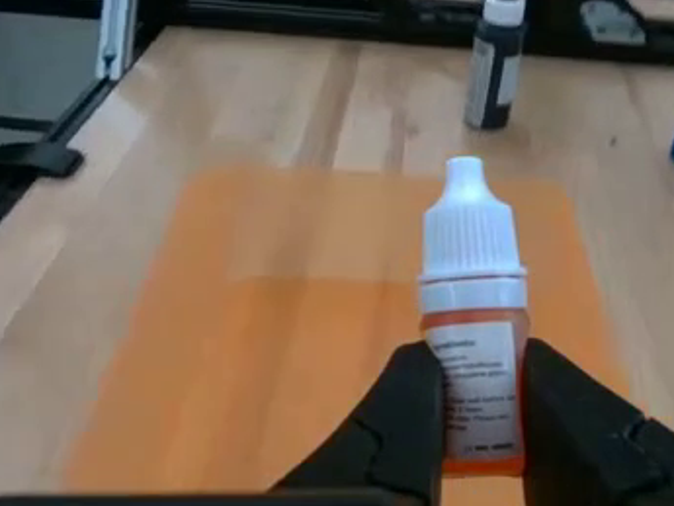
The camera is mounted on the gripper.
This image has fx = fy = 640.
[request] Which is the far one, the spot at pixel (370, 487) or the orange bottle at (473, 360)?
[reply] orange bottle at (473, 360)
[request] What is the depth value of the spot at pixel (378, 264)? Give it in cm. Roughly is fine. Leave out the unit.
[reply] 34
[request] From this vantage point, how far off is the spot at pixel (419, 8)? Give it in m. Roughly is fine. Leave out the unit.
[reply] 0.57
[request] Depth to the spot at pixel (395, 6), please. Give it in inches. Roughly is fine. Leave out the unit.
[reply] 22
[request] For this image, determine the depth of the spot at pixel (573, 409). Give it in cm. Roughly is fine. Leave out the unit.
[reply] 7
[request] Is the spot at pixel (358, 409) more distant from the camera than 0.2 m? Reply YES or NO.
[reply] NO
